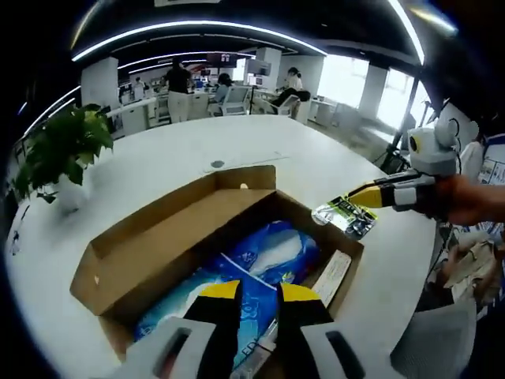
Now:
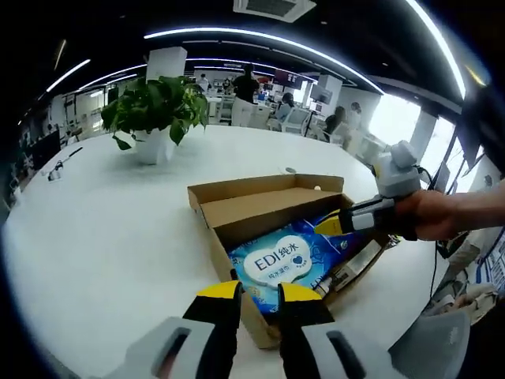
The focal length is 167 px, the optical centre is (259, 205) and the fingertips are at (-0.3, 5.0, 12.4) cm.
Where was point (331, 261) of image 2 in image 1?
[271, 309]
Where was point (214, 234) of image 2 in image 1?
[99, 324]
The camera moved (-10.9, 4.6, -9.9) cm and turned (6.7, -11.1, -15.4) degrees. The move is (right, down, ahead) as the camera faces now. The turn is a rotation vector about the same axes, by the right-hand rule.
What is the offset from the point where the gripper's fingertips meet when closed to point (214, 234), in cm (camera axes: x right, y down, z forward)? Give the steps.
In image 1: (99, 324)
Lens distortion: too large to triangulate
Depth by eye ≈ 18.9 cm
Right of the camera ≈ -5.4 cm
Down from the camera ≈ 3.4 cm
From the fingertips = (right, down, depth) − fingertips = (-5.4, 3.4, 18.9) − (-0.3, 5.0, 12.4) = (-5.1, -1.6, 6.5) cm
Is that point where the fingertips would close? no
